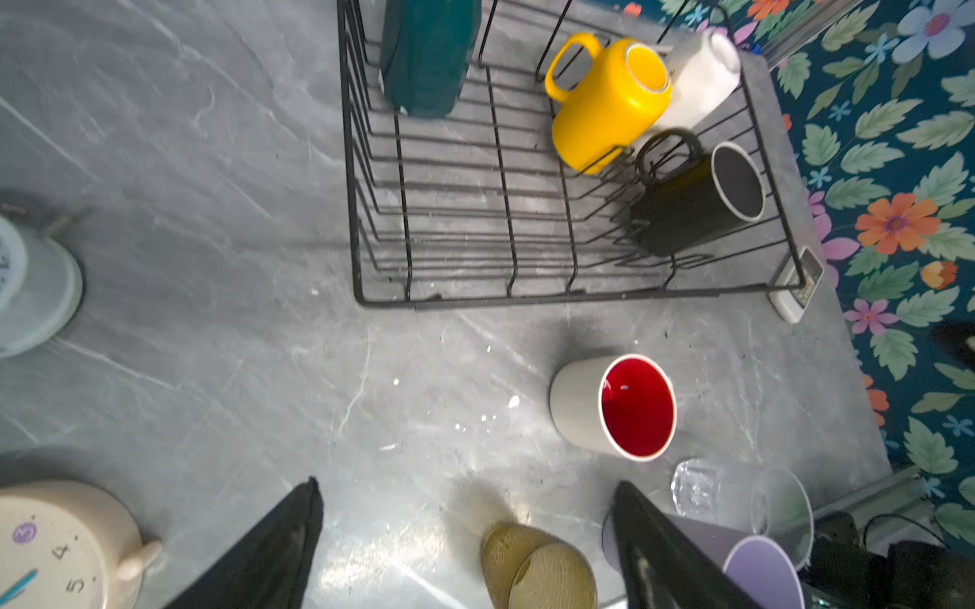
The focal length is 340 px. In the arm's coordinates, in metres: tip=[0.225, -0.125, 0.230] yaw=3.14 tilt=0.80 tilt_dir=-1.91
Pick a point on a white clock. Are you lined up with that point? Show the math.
White clock: pixel (76, 556)
Going straight down, the gripper lands at: (382, 443)
Offset right in the picture ~ -0.176 m
Offset up in the picture ~ -0.051 m
Picture right, in the arm's axes = (cos(yaw), sin(yaw)) = (cos(3.14), sin(3.14)) = (-1.000, 0.002)
Picture up, in the arm's axes = (-sin(yaw), cos(yaw)) = (-0.002, -1.000)
Move = offset right * picture right + offset up * picture up = -0.176 * (-1.000, 0.002) + (-0.051) * (-0.002, -1.000) = (0.176, 0.051) m
New position = tip + move = (0.225, -0.125) + (0.176, 0.051) = (0.401, -0.074) m
Length of the move = sqrt(0.176**2 + 0.051**2) = 0.183 m
Lined up (within 0.02 m)? 0.183 >= 0.02, so no
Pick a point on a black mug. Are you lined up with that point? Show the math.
Black mug: pixel (706, 199)
Going straight down, the gripper lands at: (382, 443)
Offset right in the picture ~ 0.278 m
Offset up in the picture ~ 0.205 m
Picture right, in the arm's axes = (cos(yaw), sin(yaw)) = (cos(3.14), sin(3.14)) = (-1.000, 0.002)
Picture up, in the arm's axes = (-sin(yaw), cos(yaw)) = (-0.002, -1.000)
Move = offset right * picture right + offset up * picture up = 0.278 * (-1.000, 0.002) + 0.205 * (-0.002, -1.000) = (-0.278, -0.204) m
New position = tip + move = (0.225, -0.125) + (-0.278, -0.204) = (-0.053, -0.329) m
Length of the move = sqrt((-0.278)**2 + (-0.204)**2) = 0.345 m
Lined up (within 0.02 m)? 0.345 >= 0.02, so no
